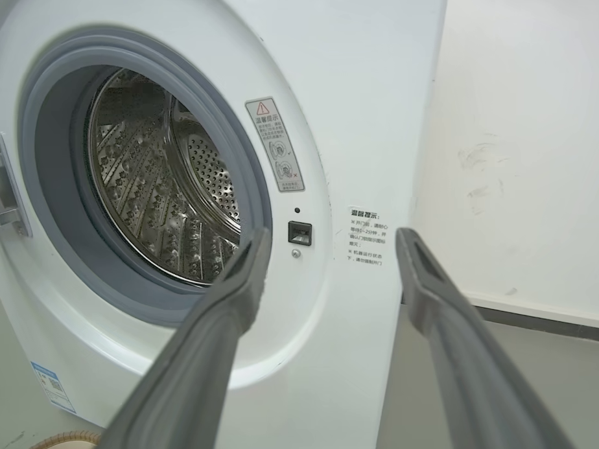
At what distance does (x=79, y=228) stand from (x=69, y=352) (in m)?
0.206

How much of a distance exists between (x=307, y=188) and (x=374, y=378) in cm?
20.0

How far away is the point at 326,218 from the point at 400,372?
1.984ft

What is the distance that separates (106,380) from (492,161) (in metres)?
0.888

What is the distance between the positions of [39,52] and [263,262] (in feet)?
1.299

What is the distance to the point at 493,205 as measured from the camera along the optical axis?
766 millimetres

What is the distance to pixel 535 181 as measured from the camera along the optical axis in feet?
2.335

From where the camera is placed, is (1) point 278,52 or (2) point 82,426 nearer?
(1) point 278,52

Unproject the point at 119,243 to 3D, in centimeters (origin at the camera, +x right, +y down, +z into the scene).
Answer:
(-27.8, 2.9, 51.7)

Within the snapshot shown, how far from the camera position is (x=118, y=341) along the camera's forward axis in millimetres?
484

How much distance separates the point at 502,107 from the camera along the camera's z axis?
0.685 m

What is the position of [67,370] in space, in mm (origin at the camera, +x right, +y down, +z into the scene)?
(-382, 240, 547)

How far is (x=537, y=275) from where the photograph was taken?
0.778 m

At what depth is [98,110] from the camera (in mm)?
456

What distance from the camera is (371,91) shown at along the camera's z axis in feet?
0.706

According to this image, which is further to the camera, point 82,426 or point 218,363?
point 82,426

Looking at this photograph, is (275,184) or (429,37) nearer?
(429,37)

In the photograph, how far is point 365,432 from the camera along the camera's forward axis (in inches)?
13.85

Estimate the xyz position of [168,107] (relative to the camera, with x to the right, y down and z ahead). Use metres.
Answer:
(-0.281, -0.254, 0.707)

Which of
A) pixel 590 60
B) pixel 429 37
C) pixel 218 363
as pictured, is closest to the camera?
pixel 218 363

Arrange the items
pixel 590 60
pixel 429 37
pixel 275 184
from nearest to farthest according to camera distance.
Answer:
pixel 429 37 → pixel 275 184 → pixel 590 60

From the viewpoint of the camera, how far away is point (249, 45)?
248 millimetres

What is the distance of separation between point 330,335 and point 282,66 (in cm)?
24.1
